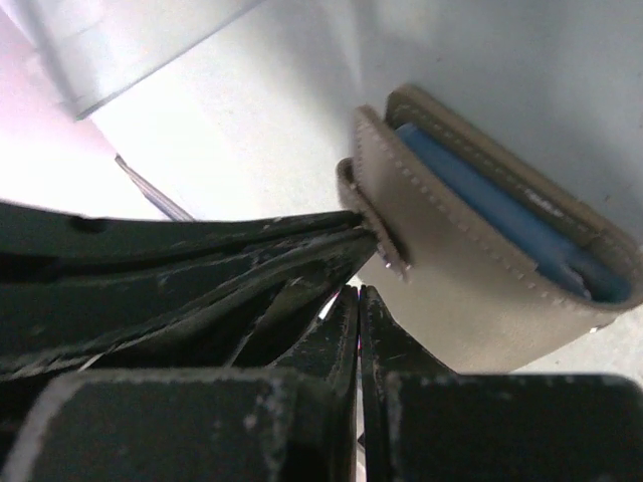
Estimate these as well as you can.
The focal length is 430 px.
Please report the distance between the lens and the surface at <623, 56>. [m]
0.063
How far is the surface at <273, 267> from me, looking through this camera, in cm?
11.7
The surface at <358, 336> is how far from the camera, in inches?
3.9
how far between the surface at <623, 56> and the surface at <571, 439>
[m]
0.061
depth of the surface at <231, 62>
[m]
0.167
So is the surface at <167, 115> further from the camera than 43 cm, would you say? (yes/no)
No
